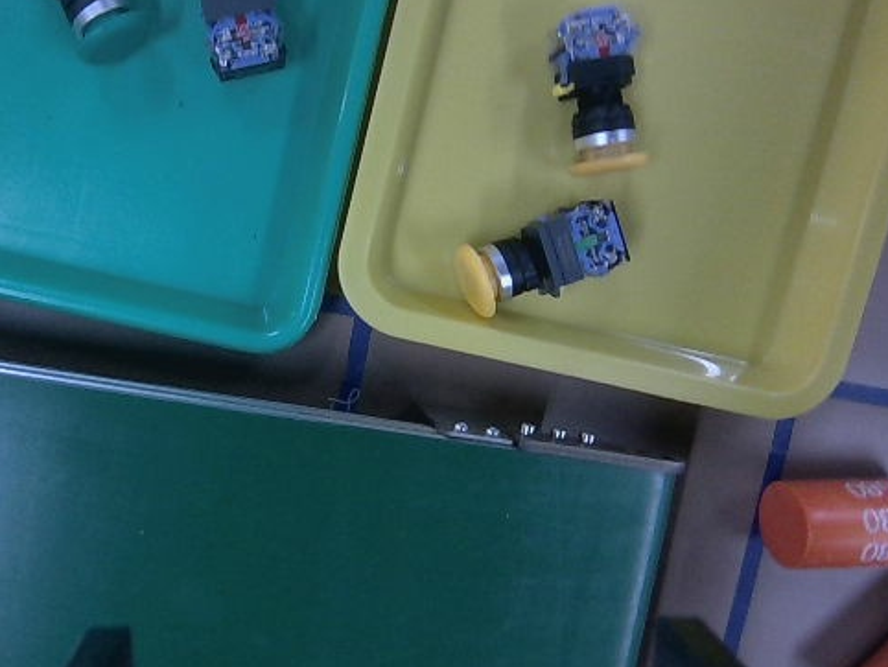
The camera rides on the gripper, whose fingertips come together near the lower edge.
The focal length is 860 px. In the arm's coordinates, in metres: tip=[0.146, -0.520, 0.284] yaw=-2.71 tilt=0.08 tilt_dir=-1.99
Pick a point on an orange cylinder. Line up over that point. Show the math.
Orange cylinder: pixel (818, 524)
Going straight down, the gripper lands at: (324, 436)
Gap right in the picture ≈ 0.249 m
Gap up in the picture ≈ -0.061 m
Picture right, in the arm's axes = (cos(yaw), sin(yaw)) = (cos(-2.71), sin(-2.71)) = (-0.908, -0.418)
Picture up, in the arm's axes = (-sin(yaw), cos(yaw)) = (0.418, -0.908)
Move = gap right × picture right + gap up × picture up = 0.249 × (-0.908, -0.418) + (-0.061) × (0.418, -0.908) = (-0.252, -0.049) m
Target = tip + move = (0.146, -0.520) + (-0.252, -0.049) = (-0.106, -0.569) m
Distance to move = √((-0.252)² + (-0.049)²) = 0.257 m
Lined up to begin with (within 0.02 m)? 0.257 ≥ 0.02, so no
